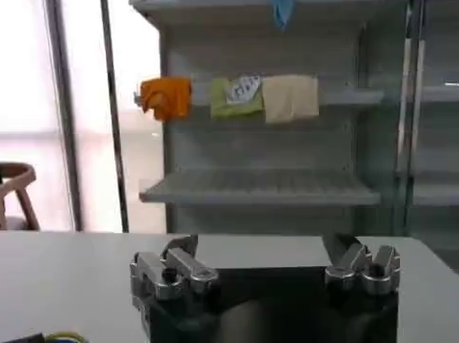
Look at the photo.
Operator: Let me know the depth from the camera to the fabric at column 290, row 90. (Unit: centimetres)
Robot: 109.7cm.
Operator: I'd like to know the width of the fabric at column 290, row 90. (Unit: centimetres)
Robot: 18.4cm.
